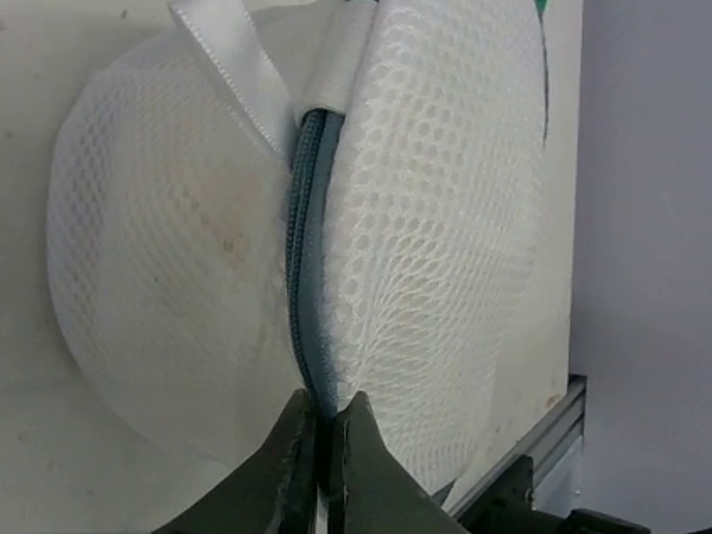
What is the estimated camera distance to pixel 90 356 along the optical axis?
0.194m

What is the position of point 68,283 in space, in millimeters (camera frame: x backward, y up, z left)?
(-194, -5, 84)

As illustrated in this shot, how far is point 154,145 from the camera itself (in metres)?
0.167

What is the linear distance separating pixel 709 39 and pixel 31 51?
0.654m

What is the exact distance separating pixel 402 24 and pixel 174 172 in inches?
2.54

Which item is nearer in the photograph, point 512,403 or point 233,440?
point 233,440

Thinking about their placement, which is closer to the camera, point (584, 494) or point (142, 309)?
point (142, 309)

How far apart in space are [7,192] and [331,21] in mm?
120

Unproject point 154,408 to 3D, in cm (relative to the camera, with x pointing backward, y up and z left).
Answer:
(-18.5, -4.0, 5.7)

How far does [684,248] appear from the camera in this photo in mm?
686

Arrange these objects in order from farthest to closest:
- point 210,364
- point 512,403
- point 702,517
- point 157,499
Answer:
point 702,517, point 512,403, point 157,499, point 210,364

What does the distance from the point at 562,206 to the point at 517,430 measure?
0.758 ft

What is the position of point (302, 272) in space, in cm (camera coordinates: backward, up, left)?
(-12.4, -0.1, 1.0)

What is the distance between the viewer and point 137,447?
0.247m

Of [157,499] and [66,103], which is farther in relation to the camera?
[157,499]

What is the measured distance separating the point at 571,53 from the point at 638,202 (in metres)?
0.179

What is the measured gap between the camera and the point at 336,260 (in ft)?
0.410

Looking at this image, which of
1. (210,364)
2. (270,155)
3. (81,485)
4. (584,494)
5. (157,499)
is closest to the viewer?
(270,155)

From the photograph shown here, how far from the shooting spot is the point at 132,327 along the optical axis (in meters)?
0.177

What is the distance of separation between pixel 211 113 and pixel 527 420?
54.2 cm

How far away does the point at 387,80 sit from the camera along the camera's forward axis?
131 millimetres

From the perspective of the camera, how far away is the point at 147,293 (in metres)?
0.169

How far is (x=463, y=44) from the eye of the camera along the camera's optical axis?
151 millimetres
